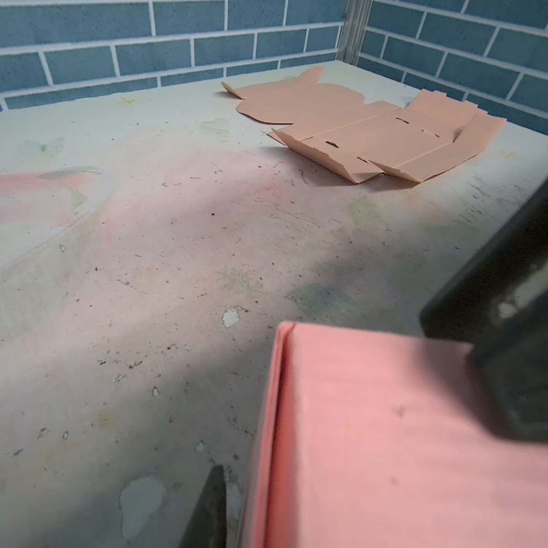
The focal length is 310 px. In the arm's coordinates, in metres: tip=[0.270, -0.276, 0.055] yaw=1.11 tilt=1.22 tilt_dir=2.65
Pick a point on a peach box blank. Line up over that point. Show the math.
Peach box blank: at (379, 465)
Where the gripper would land: (241, 477)
Offset right in the picture ≈ 0.018 m
Offset up in the picture ≈ -0.012 m, ignoring height (the point only appears above the landing spot because of the viewpoint)
Picture right, in the arm's axes = (cos(yaw), sin(yaw)) = (cos(1.11), sin(1.11)) = (0.445, 0.896)
Picture up, in the arm's axes = (-sin(yaw), cos(yaw)) = (-0.896, 0.445)
Move = offset right × picture right + offset up × picture up = 0.018 × (0.445, 0.896) + (-0.012) × (-0.896, 0.445) = (0.019, 0.011) m
Goal = tip + move = (0.270, -0.276) + (0.019, 0.011) = (0.289, -0.265) m
Distance to move = √(0.019² + 0.011²) = 0.022 m
Lined up before moving (within 0.02 m)? 0.022 ≥ 0.02, so no
